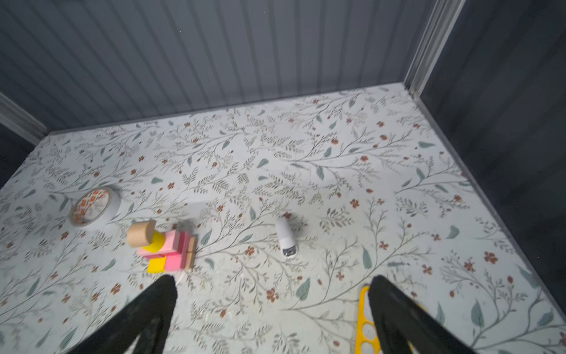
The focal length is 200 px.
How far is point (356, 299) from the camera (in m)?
0.292
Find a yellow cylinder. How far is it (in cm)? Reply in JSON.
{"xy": [158, 240], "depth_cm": 30.8}
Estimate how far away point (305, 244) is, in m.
0.345
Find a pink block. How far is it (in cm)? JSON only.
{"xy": [175, 261], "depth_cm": 33.1}
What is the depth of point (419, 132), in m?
0.438
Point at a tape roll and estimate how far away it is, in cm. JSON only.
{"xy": [95, 209], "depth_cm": 45.2}
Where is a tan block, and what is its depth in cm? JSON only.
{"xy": [140, 231], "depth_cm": 28.3}
